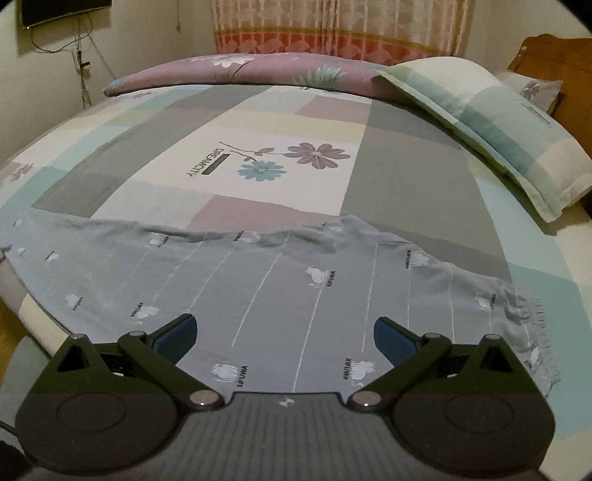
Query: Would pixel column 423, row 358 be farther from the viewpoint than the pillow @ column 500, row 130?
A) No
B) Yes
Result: A)
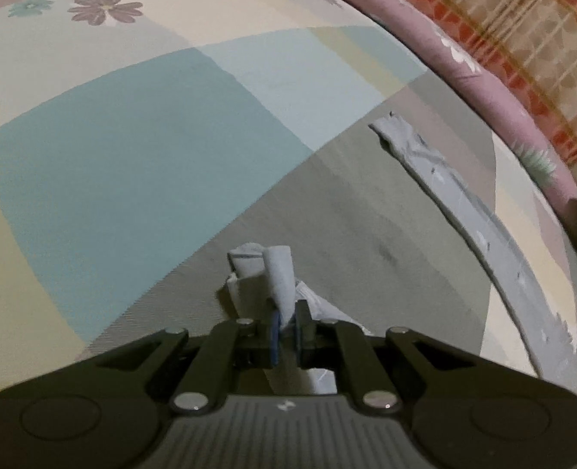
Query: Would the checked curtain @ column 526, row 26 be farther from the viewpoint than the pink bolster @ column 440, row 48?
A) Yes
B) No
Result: A)
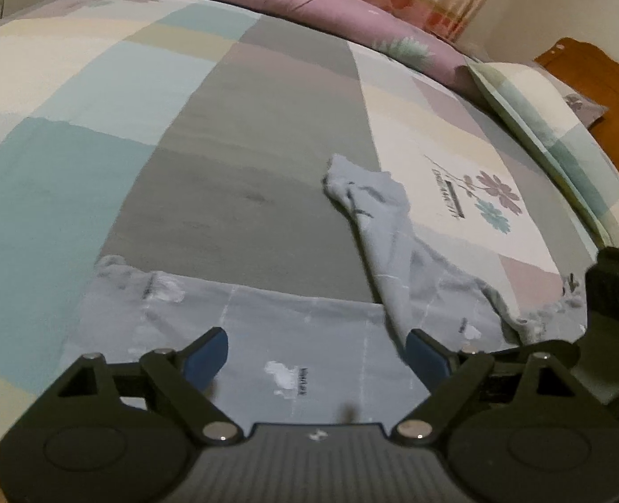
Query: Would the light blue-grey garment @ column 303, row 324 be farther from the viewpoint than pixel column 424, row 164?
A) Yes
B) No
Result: B)
